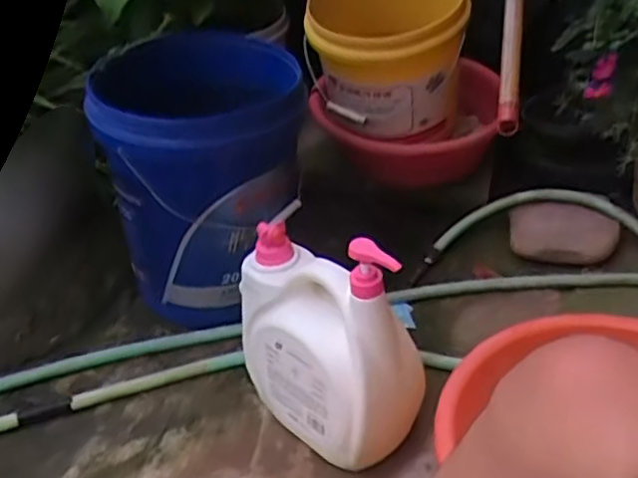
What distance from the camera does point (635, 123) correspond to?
0.987 meters

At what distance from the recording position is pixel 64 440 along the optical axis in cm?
91.7

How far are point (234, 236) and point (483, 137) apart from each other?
1.404ft

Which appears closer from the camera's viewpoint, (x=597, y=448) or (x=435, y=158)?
(x=597, y=448)

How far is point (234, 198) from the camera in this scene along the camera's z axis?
92.7 centimetres

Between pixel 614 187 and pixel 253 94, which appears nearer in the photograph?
pixel 253 94

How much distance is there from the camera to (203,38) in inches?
40.64

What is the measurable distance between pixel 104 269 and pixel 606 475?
0.973 m

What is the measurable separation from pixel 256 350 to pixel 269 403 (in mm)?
94

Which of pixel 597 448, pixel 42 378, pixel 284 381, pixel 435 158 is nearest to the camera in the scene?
pixel 597 448

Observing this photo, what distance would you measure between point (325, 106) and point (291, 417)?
23.03 inches

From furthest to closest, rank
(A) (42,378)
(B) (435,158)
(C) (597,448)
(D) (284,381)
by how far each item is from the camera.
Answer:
1. (B) (435,158)
2. (A) (42,378)
3. (D) (284,381)
4. (C) (597,448)

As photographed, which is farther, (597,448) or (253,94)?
(253,94)

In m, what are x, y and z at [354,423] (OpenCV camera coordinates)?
(0.041, 0.214, 0.779)

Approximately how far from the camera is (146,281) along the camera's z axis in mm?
1064

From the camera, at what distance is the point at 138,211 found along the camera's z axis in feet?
3.193

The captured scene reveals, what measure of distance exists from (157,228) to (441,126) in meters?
0.534

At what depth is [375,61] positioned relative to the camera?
43.13 inches

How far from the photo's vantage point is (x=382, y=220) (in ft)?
4.413

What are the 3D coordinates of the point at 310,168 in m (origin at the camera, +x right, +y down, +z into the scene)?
(-0.016, -0.136, 1.300)

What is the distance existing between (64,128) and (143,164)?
0.714 feet

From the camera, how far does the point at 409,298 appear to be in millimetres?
1078

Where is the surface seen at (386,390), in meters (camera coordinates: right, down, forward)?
(0.078, 0.176, 0.780)
